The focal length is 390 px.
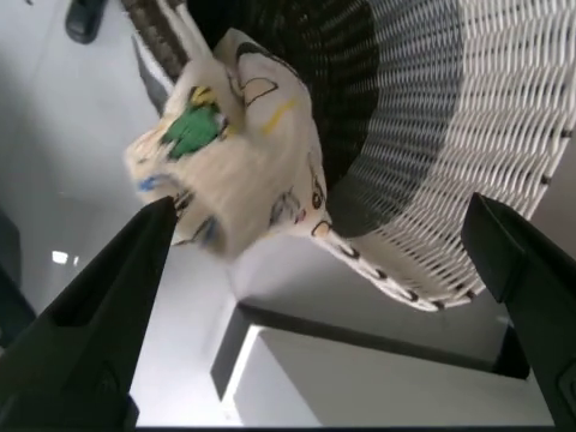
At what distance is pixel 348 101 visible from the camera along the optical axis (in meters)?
0.580

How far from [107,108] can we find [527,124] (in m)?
0.548

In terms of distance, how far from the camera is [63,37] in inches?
21.44

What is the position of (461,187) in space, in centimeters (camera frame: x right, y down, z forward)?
(17.9, -2.9, 39.8)

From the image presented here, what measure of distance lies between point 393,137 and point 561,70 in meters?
0.213

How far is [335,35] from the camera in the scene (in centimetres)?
56.6

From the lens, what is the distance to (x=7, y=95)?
532 millimetres

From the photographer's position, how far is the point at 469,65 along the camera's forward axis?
409 millimetres

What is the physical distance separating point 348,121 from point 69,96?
41.0 cm

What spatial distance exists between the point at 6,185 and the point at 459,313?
0.977 meters

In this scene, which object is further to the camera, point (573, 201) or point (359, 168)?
point (573, 201)

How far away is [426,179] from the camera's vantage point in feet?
1.459

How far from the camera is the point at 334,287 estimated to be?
0.803 metres

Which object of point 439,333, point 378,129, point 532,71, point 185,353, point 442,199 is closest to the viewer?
point 532,71

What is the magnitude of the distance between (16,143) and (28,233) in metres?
0.131

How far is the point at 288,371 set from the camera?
54.8cm

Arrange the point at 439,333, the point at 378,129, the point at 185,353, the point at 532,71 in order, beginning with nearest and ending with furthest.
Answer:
the point at 532,71 < the point at 378,129 < the point at 185,353 < the point at 439,333

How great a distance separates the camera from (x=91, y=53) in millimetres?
561

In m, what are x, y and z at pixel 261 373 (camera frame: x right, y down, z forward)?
(-0.041, 0.238, 0.584)

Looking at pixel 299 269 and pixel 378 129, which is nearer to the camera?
pixel 378 129

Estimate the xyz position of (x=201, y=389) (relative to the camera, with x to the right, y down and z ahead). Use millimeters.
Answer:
(-165, 328, 730)

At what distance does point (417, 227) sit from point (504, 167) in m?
0.104

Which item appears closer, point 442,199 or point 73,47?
point 442,199
